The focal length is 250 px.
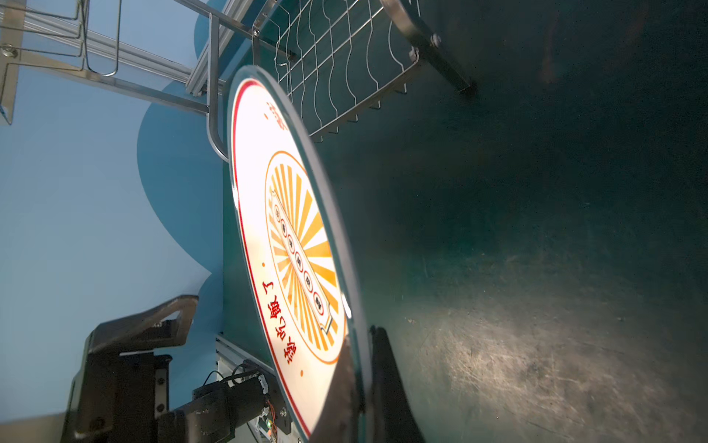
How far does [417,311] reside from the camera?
27.7cm

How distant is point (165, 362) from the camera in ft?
0.731

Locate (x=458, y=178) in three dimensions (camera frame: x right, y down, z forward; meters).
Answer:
(0.106, -0.027, 0.254)

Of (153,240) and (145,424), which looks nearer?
(145,424)

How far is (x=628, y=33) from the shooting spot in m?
0.175

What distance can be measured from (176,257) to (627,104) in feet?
2.881

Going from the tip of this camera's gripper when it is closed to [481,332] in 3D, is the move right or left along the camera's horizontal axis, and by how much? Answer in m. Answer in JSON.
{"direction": "right", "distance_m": 0.118}

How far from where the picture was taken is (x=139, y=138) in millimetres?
659

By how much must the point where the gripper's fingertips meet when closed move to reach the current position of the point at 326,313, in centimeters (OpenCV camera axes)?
(-1.5, 0.1, 3.3)

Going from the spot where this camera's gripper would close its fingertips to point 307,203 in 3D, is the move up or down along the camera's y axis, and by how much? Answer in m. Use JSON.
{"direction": "up", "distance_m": 0.053}

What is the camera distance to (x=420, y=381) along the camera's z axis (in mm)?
270

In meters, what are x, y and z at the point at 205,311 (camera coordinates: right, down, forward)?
(-0.432, 0.280, 0.718)

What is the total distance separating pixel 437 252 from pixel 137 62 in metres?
0.875

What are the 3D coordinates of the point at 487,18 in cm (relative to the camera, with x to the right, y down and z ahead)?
(13.0, -17.1, 24.1)

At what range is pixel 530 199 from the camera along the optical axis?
0.691 ft

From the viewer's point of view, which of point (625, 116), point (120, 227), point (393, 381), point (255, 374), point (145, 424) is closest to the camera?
point (393, 381)

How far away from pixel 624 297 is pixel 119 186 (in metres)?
0.903

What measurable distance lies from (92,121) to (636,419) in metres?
0.986

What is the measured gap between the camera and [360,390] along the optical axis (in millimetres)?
67

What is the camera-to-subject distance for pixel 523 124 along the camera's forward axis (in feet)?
0.710

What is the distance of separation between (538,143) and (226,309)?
2.544ft

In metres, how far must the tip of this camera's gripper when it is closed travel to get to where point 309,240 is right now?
0.056

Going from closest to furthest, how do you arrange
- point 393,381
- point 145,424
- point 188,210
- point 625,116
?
point 393,381, point 625,116, point 145,424, point 188,210

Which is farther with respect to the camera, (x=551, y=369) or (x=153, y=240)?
(x=153, y=240)

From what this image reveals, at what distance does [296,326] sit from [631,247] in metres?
0.235

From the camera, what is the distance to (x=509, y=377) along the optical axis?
0.701 feet

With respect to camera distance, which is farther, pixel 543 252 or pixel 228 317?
pixel 228 317
